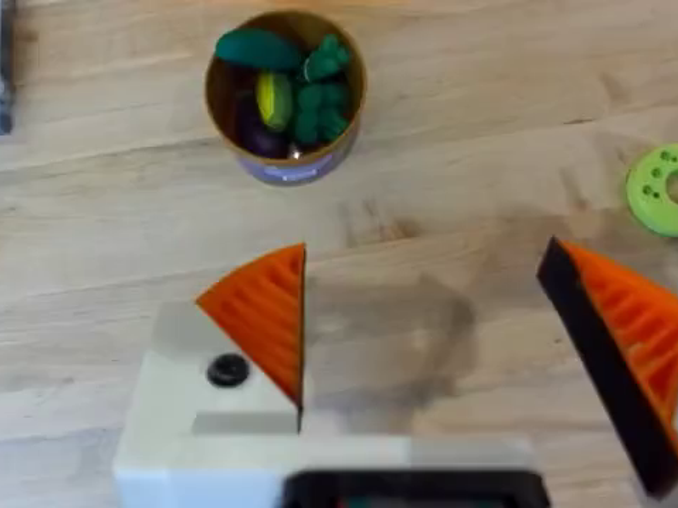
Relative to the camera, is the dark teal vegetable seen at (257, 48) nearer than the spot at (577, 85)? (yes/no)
yes
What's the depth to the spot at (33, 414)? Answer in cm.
39.5 cm
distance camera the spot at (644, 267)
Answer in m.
0.431 m
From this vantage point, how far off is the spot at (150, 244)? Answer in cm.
43.0 cm
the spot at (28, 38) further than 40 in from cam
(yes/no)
no
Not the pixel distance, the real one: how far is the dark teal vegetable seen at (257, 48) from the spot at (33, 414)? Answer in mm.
343 mm
